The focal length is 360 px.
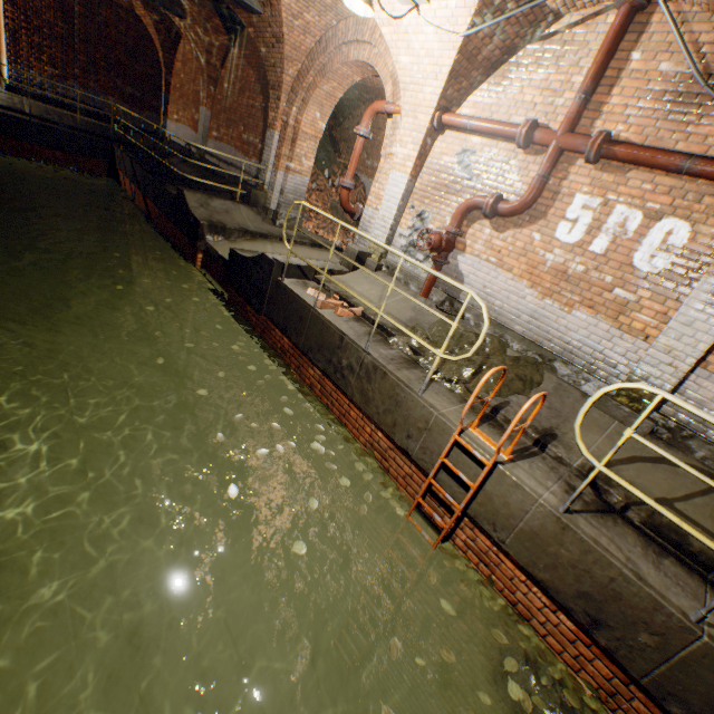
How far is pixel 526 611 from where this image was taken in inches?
135

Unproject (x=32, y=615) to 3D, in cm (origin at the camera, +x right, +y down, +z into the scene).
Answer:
(-494, 393, 544)

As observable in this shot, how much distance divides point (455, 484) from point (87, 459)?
25.9ft

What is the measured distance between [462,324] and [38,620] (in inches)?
315

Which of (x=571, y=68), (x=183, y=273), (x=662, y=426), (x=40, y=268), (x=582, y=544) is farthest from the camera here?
(x=40, y=268)

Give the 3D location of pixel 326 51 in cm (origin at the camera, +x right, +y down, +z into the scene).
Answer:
(-68, -680, 796)

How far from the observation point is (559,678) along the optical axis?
326cm

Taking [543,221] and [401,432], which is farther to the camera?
[543,221]

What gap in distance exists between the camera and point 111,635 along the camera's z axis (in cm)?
542

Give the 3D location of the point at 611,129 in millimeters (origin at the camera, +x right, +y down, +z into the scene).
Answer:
(3216, -2864, 4504)

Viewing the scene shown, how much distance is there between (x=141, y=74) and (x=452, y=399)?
60.6 feet

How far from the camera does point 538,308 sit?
5.27 metres

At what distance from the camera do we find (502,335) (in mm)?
5582

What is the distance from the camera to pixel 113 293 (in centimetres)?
1310

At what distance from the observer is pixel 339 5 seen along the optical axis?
283 inches

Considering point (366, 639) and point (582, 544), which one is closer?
point (582, 544)

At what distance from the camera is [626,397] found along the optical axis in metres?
4.44

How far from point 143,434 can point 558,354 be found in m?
8.83

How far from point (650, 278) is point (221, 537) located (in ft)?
26.1

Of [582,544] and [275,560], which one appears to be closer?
[582,544]

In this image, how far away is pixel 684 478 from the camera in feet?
12.8

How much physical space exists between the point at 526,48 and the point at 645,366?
4.75 metres

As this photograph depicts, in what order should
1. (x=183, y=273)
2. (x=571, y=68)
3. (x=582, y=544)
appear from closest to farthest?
1. (x=582, y=544)
2. (x=571, y=68)
3. (x=183, y=273)
